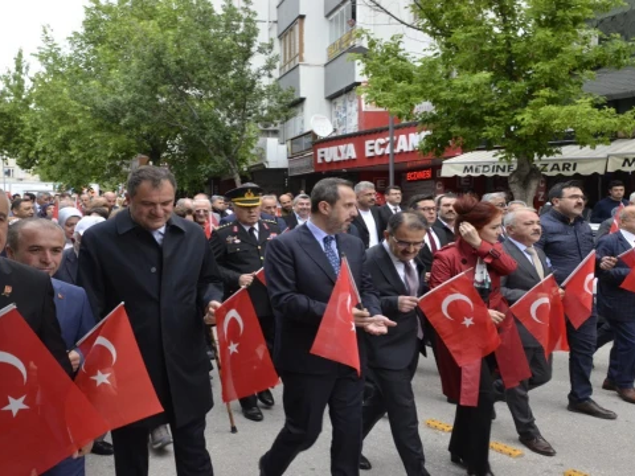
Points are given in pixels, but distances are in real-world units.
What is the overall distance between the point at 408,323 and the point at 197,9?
707 inches

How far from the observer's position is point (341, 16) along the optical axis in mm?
25349

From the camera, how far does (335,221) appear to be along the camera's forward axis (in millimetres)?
4132

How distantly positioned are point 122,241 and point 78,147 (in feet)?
87.3

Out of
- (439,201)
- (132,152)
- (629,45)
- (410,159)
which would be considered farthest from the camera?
(132,152)

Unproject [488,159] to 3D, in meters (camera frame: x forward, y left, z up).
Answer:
(15.71, -3.80, 1.75)

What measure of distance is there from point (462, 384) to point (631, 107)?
37.0 ft

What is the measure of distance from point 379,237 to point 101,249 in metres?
5.94

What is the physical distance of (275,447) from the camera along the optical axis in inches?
160

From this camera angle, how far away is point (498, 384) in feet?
19.2

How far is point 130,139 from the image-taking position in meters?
23.9

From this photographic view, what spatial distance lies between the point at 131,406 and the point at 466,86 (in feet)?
32.1

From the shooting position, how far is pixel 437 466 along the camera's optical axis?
5.02 m

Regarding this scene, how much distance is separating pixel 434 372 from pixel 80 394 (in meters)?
5.53

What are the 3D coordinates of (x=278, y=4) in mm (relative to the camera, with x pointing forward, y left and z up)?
(32097, 1781, 10649)

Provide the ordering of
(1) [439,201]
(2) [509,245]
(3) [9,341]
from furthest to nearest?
(1) [439,201] > (2) [509,245] > (3) [9,341]

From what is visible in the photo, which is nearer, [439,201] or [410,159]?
[439,201]

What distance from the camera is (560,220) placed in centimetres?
652

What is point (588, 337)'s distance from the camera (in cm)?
617

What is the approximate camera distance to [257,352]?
4.73m

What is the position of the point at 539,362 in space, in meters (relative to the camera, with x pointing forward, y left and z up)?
(5.23, -1.63, -0.92)

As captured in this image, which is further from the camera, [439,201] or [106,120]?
[106,120]

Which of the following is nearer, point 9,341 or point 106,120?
point 9,341
